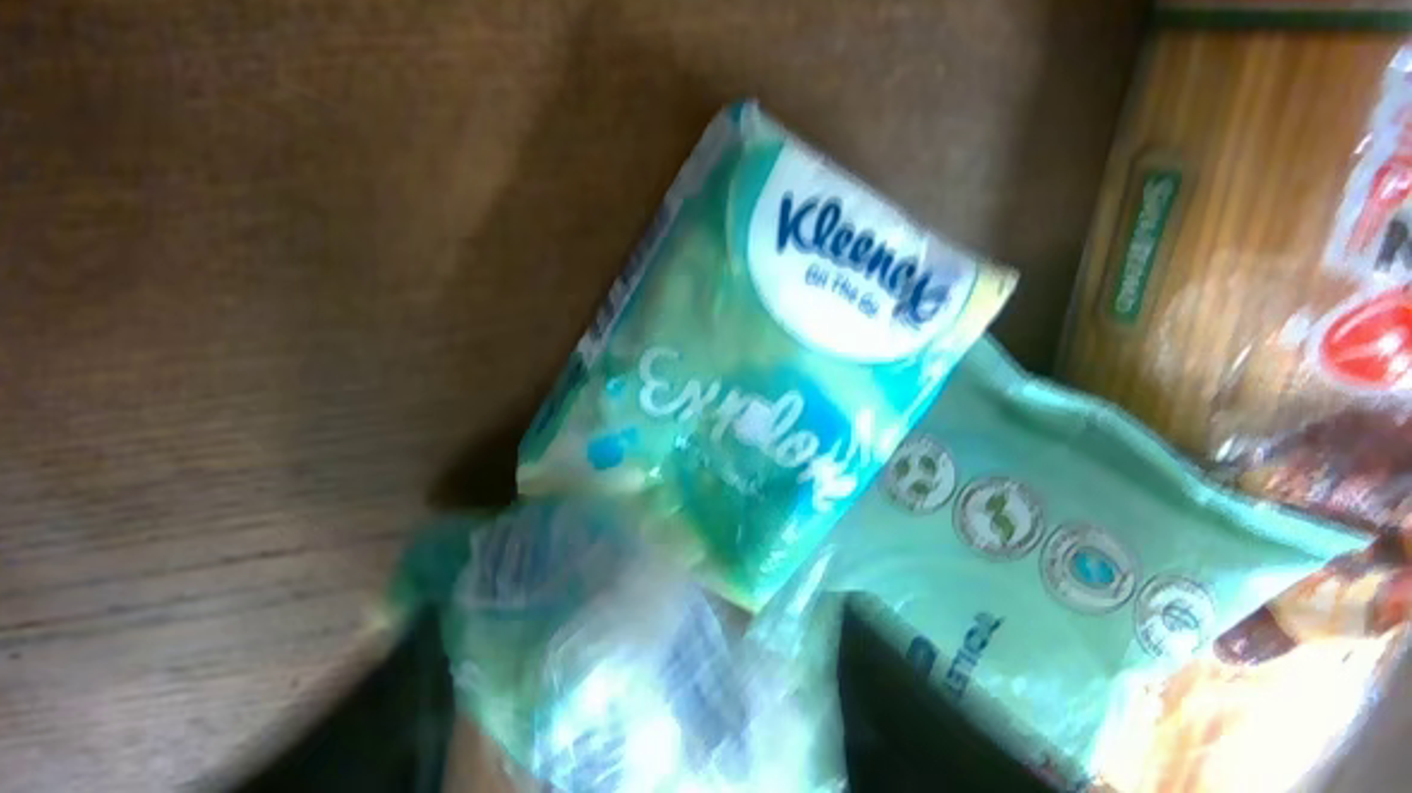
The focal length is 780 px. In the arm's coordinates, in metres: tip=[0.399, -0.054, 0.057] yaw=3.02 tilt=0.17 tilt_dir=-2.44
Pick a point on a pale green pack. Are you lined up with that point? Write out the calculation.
Pale green pack: at (1053, 561)
Where the gripper would land: (627, 555)
Gap right in the picture ≈ 0.075 m
Gap up in the picture ≈ -0.013 m
Picture right, in the arm's axes = (cos(yaw), sin(yaw)) = (cos(3.02), sin(3.02)) = (-0.993, 0.121)
Picture up, in the arm's axes = (-sin(yaw), cos(yaw)) = (-0.121, -0.993)
Move = gap right · picture right + gap up · picture up = 0.075 · (-0.993, 0.121) + (-0.013) · (-0.121, -0.993) = (-0.073, 0.022) m
New position = tip + move = (0.399, -0.054) + (-0.073, 0.022) = (0.326, -0.032) m
Distance to move = √((-0.073)² + 0.022²) = 0.076 m
Lined up (within 0.02 m)? 0.076 ≥ 0.02, so no
